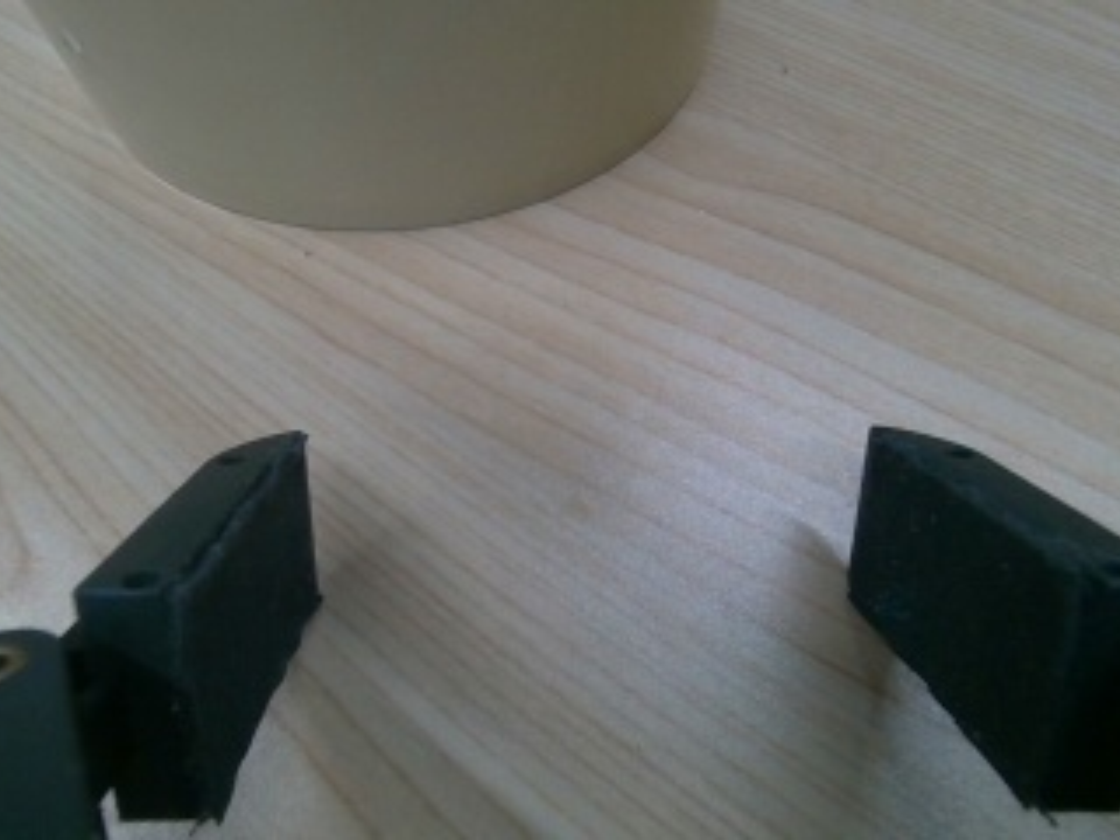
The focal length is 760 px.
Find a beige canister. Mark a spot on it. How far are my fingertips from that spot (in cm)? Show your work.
Where the fingertips would meet: at (577, 463), depth ≈ 11.2 cm
Beige canister: at (330, 113), depth ≈ 11.4 cm
Forward = object depth − fingertip depth = 11.4 − 11.2 = 0.2 cm
Right of the fingertips ≈ -3.7 cm
Down from the fingertips ≈ -5.2 cm
Straight-line distance = √(forward² + right² + down²) = √(0.2² + (-3.7)² + (-5.2)²) = 6.4 cm
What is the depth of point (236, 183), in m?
0.131
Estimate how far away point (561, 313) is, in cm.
12.8
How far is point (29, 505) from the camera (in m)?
0.111
